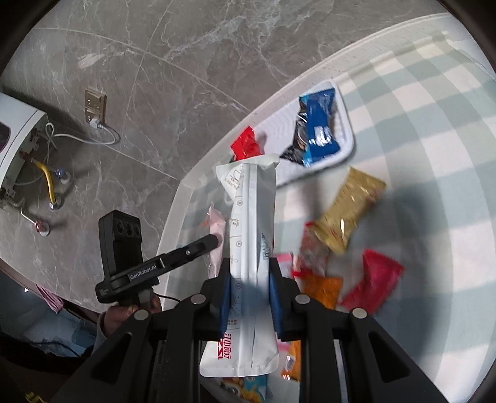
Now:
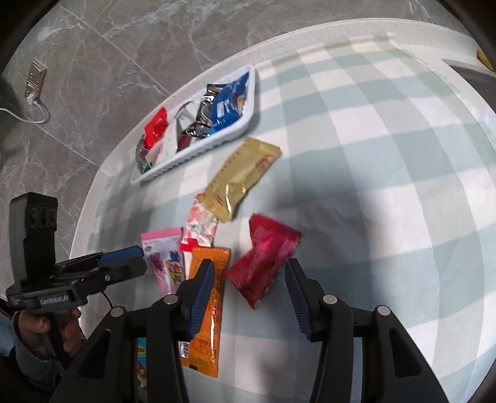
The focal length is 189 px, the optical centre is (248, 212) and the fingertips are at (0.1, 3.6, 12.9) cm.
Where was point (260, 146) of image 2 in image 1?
[366, 179]
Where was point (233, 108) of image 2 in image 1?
[331, 132]
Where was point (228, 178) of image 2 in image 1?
[341, 212]
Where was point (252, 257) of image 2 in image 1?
[364, 287]
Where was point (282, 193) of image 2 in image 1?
[389, 229]
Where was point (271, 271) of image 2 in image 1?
[380, 301]
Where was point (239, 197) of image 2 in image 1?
[351, 231]
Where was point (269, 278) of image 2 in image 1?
[378, 307]
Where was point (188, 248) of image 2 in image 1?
[301, 275]
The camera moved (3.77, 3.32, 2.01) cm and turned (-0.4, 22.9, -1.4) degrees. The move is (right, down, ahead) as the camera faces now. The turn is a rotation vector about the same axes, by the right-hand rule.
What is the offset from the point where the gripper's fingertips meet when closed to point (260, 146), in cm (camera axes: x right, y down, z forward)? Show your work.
In image 1: (366, 179)
Lens distortion: large, but it has little effect on this depth
Corrected for the turn = (366, 179) rotated by (0.4, -22.9, 1.4) degrees = (279, 184)
Disparity in y = 184 - 146 = 38 px
Pixels from centre = 184 - 212 = -28 px
Depth = (focal length * move down - pixels from centre * move ahead) / disparity = (189 * 3.32 - (-28) * 2.01) / 38 = (627.48 - (-56.28)) / 38 = 683.76 / 38 = 18.0 cm
Right of the camera ~ 1.2 cm
Down from the camera ~ -6.6 cm
Offset = (right, down, depth) - fingertips = (1.2, -6.6, 18.0) - (0.1, 3.6, 12.9) = (1.1, -10.2, 5.1) cm
Between the fingers? no
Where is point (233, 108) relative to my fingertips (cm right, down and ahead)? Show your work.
In image 1: (331, 132)
Lens distortion: too large to triangulate
Depth by eye ~ 22.3 cm
Right of the camera ~ -2.0 cm
Down from the camera ~ -13.9 cm
Offset = (right, down, depth) - fingertips = (-2.0, -13.9, 22.3) - (0.1, 3.6, 12.9) = (-2.1, -17.5, 9.4) cm
Between the fingers? no
